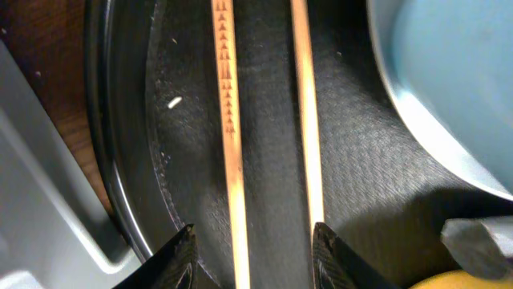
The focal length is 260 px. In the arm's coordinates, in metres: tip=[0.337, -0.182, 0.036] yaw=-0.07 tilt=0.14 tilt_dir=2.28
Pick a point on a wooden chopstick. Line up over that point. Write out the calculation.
Wooden chopstick: pixel (234, 204)
Where the gripper would land: (263, 181)
Gap right in the image ≈ -0.013 m
Gap up in the image ≈ -0.008 m
Image right, in the arm's axes = (cos(yaw), sin(yaw)) = (cos(-0.07), sin(-0.07)) = (0.998, -0.070)
Image up, in the arm's axes = (-sin(yaw), cos(yaw)) = (0.070, 0.998)
Move = gap right · image right + gap up · image up = -0.013 · (0.998, -0.070) + (-0.008) · (0.070, 0.998) = (-0.014, -0.007) m
Goal = tip + move = (0.337, -0.182) + (-0.014, -0.007) = (0.323, -0.189) m
Length of the move = √((-0.014)² + (-0.007)²) = 0.016 m
Lined up before moving (within 0.02 m)? 0.016 < 0.02, so yes
